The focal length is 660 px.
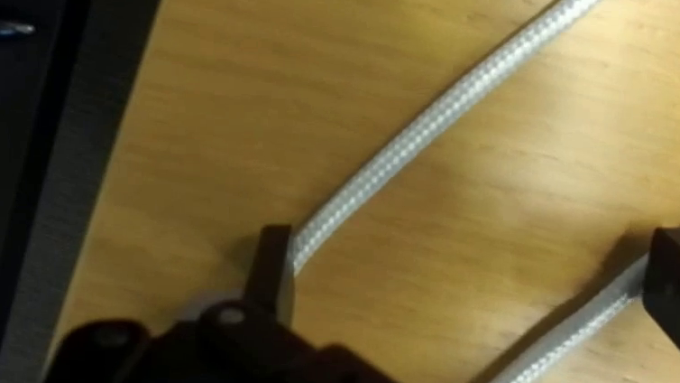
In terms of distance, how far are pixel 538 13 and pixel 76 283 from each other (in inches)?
5.03

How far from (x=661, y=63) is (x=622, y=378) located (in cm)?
7.6

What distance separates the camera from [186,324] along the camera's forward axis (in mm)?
121

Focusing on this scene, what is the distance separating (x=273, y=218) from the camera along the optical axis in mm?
160

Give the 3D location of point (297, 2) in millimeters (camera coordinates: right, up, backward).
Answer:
(-10, 44, -151)

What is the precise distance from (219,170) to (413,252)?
51mm

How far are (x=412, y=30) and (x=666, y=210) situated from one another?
74mm

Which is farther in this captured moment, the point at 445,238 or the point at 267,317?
the point at 445,238

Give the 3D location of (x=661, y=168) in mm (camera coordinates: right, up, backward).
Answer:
(76, 6, -155)

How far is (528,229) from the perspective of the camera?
0.159 metres

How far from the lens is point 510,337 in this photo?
16.3 cm

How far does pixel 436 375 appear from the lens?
16.5 centimetres

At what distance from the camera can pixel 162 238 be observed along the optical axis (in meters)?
0.162

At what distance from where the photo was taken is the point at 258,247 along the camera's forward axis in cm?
15.1

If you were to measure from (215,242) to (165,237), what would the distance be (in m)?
0.012

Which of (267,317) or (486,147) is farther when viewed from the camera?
(486,147)

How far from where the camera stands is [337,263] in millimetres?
161

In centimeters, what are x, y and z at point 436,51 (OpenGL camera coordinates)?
(2.2, 3.2, -15.2)

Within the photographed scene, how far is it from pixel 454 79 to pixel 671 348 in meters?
0.084

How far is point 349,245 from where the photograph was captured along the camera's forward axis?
0.526 ft
